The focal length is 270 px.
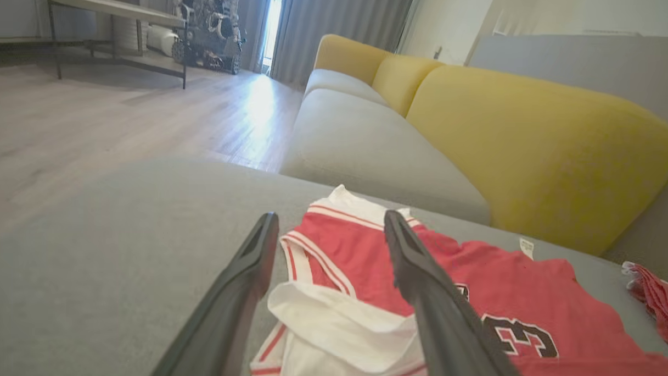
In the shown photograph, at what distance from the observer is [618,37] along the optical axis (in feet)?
2.74

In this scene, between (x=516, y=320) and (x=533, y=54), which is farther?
(x=533, y=54)

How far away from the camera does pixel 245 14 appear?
10.492 feet

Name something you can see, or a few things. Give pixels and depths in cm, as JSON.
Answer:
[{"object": "garment", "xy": [500, 284], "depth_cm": 32.3}]

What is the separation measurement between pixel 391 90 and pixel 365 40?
5.907 ft

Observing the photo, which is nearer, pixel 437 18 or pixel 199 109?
pixel 199 109

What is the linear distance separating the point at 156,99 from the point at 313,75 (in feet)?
3.96

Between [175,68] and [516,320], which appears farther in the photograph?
[175,68]

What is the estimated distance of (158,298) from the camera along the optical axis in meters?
0.20

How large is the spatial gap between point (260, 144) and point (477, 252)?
133.5 cm

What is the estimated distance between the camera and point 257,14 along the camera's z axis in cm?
321.3

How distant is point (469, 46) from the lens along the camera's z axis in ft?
5.67

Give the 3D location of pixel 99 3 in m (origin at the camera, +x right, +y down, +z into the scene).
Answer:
(-1.275, -1.007, 1.389)

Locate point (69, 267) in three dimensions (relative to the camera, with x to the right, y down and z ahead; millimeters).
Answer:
(-221, 66, 209)

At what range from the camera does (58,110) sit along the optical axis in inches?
46.36

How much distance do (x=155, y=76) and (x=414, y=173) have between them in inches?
89.59

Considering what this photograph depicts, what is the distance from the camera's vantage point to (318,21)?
10.799ft

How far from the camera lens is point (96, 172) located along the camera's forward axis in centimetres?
89.2
